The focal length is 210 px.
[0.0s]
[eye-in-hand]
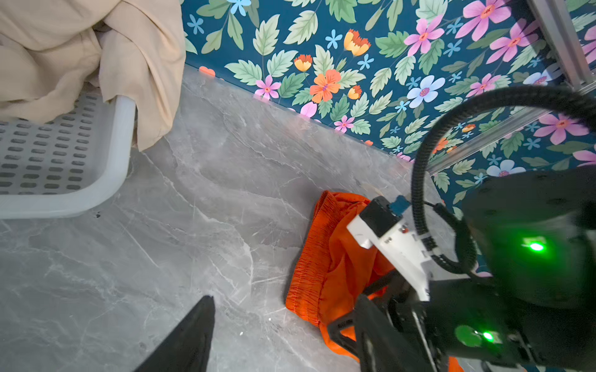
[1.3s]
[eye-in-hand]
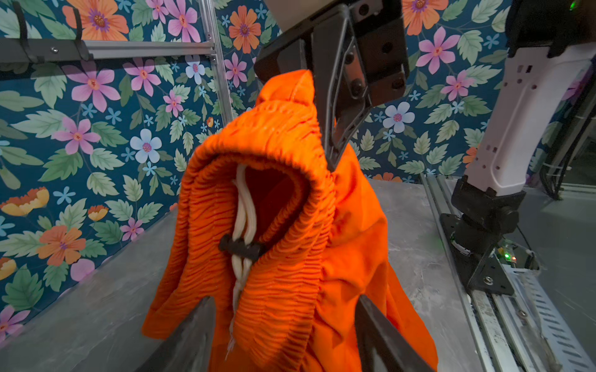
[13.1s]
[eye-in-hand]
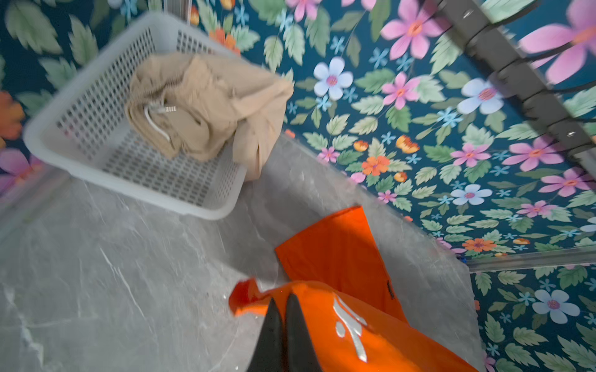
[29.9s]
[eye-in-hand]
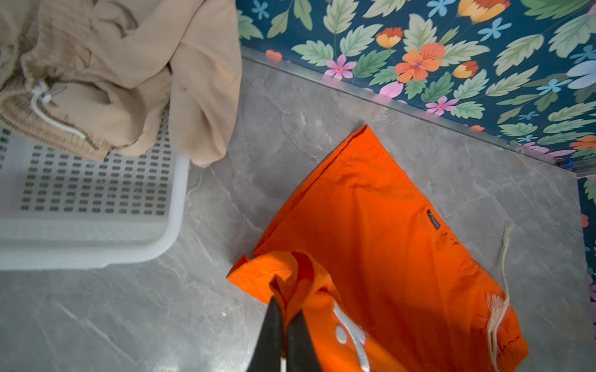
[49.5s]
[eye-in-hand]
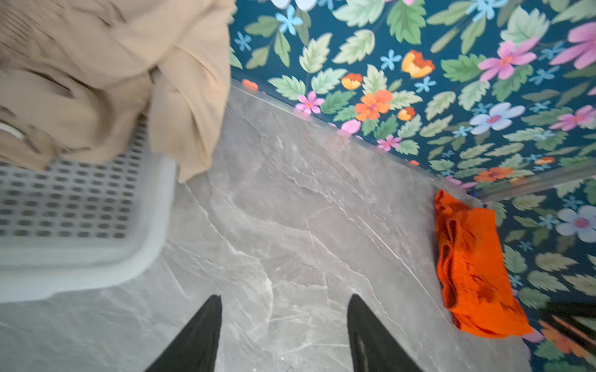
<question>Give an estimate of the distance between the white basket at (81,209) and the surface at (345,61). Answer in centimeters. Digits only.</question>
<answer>43.8</answer>
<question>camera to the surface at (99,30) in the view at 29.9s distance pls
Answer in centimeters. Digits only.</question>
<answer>23.2</answer>
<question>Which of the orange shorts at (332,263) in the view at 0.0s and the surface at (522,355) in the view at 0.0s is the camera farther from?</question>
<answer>orange shorts at (332,263) in the view at 0.0s</answer>
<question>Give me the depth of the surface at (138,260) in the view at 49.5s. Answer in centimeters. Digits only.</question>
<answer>16.3</answer>
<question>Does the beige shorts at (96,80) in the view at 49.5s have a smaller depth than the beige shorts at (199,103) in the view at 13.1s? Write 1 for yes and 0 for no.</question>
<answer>1</answer>
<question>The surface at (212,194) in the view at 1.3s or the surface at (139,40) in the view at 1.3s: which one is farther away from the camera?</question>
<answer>surface at (139,40) in the view at 1.3s</answer>
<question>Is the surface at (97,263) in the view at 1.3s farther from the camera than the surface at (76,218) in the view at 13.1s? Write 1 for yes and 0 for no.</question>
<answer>1</answer>
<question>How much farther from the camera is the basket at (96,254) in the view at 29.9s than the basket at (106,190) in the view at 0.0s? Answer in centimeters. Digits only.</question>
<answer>4.2</answer>
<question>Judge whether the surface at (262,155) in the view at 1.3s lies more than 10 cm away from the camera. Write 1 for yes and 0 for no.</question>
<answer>0</answer>
